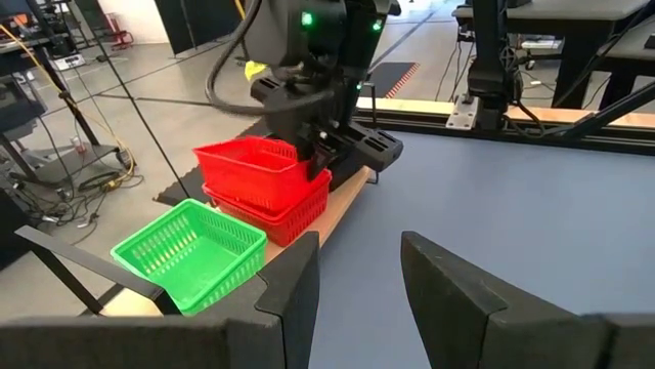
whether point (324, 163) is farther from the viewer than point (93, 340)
yes
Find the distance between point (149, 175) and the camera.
about 2.43 meters
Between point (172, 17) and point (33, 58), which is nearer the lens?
point (33, 58)
